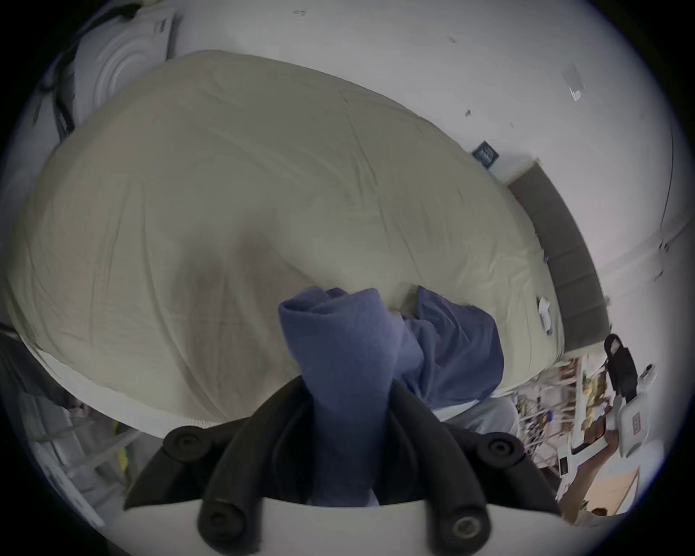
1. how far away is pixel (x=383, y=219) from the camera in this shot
32 centimetres or so.
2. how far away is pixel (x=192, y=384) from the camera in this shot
14 centimetres or so.
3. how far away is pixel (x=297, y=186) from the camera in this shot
27 centimetres or so.
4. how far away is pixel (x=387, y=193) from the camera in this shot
35 centimetres or so.
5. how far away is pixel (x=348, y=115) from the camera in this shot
42 centimetres or so.
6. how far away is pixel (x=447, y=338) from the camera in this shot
24 centimetres or so.
